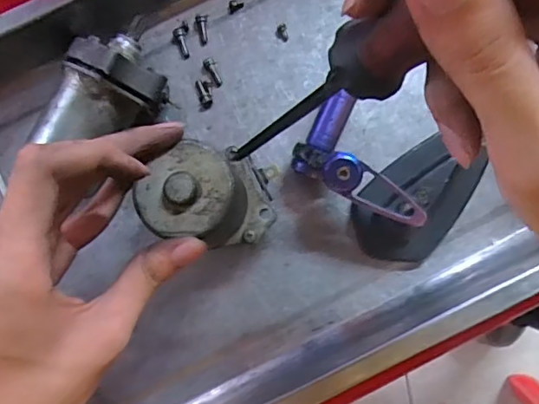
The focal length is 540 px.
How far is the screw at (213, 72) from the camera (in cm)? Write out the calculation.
Endpoints: (206, 58), (220, 86)
True size ~ 2.1 cm
Apparent size = sqrt((220 - 206)**2 + (86 - 58)**2) = 31 px
Depth = focal length * true size / apparent size = 540 * 2.1 / 31 = 36.6 cm
